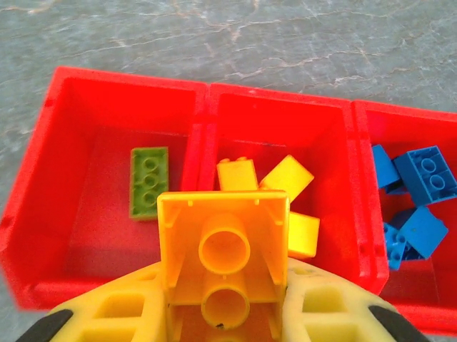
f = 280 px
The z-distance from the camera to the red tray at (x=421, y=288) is 262 mm.
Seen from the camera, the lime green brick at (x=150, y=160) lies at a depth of 257 mm.
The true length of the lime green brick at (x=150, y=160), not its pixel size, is 66 mm.
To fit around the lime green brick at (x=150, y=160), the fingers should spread 32 mm.
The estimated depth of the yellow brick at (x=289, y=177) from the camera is 251 mm.
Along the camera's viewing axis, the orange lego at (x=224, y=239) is 77 mm out.
